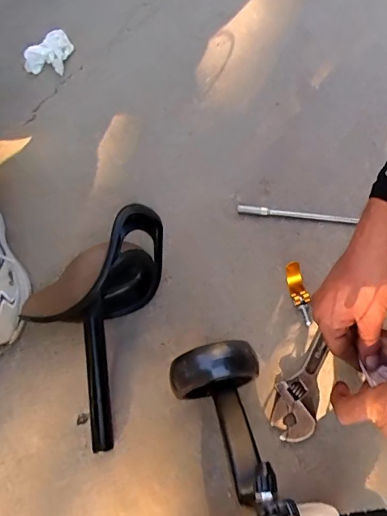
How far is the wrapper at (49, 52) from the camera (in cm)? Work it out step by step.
Opposite edges: (23, 52), (72, 52)
Actual span ≈ 10.0 cm
Apparent span = 72 − 23 = 49 px
Focal length ≈ 390 px
Distance from the camera = focal length × actual span ÷ apparent span = 390 × 10.0 ÷ 49 = 79.6 cm
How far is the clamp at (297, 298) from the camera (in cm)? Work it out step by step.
Opposite edges: (289, 263), (310, 326)
Actual span ≈ 9.3 cm
Apparent span = √((310 − 289)² + (326 − 263)²) = 66 px
Distance from the camera = focal length × actual span ÷ apparent span = 390 × 9.3 ÷ 66 = 55.0 cm
